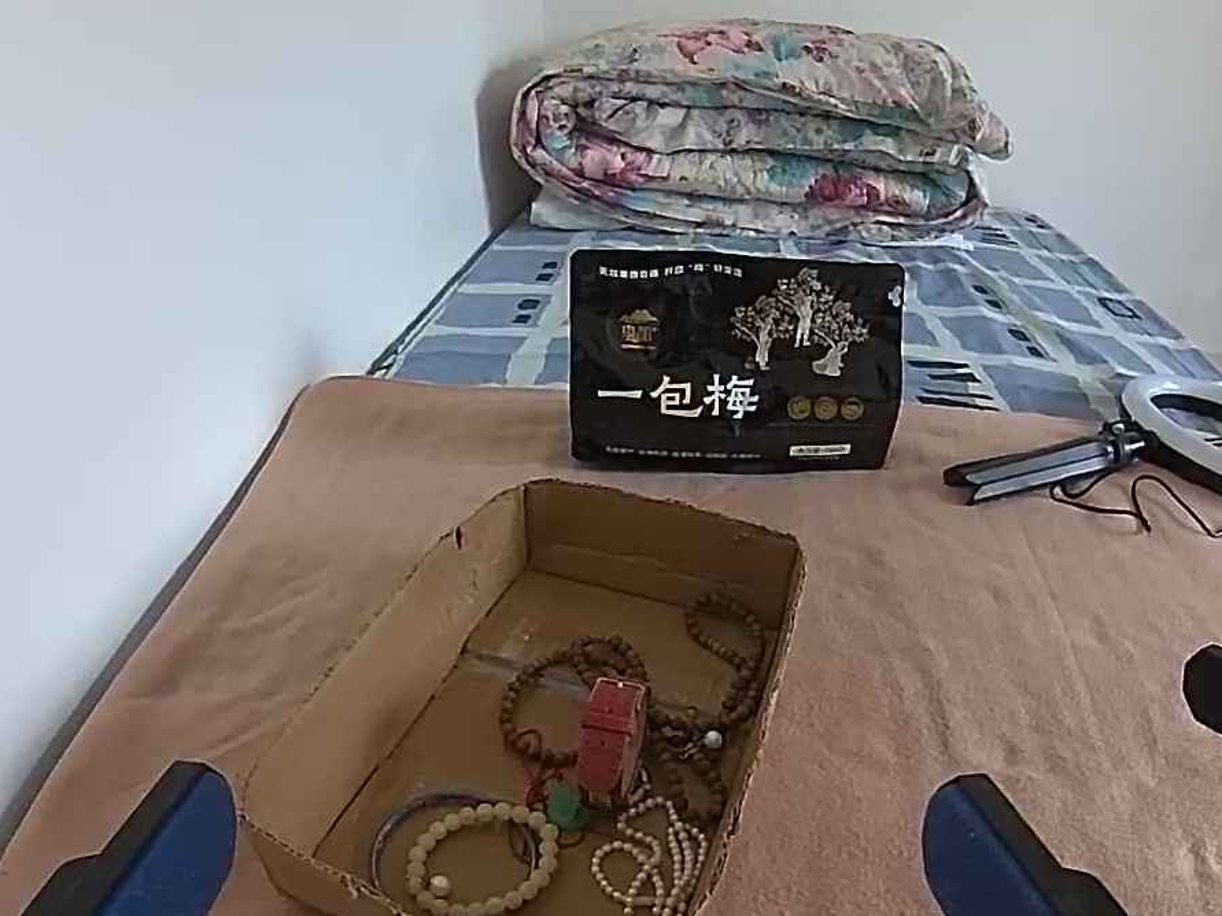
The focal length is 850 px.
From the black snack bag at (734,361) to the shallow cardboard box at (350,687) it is 34.5cm.
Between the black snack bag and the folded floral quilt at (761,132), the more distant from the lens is the folded floral quilt.
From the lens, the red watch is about 32.5cm away.
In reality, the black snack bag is 15.1cm wide.
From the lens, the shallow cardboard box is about 35.6cm away.
